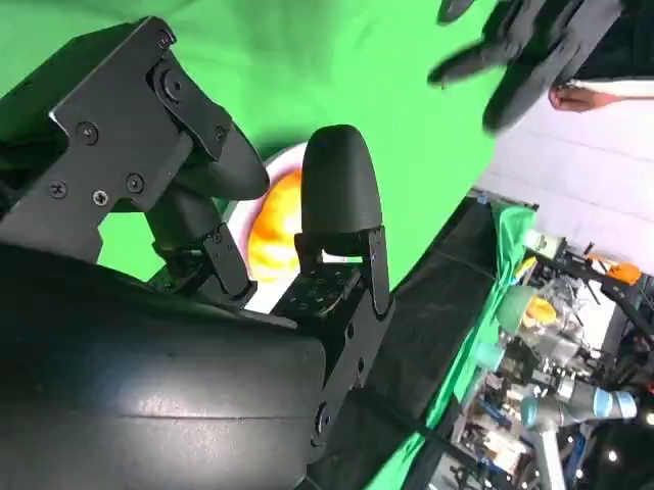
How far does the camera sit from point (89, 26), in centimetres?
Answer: Around 20.5 cm
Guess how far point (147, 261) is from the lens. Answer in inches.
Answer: Around 10.2 in
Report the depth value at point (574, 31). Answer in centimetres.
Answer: Around 19.4 cm
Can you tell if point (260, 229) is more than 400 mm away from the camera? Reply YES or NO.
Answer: NO
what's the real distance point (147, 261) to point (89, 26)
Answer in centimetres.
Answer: Around 13.6 cm
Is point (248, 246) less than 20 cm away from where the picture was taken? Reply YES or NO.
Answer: NO
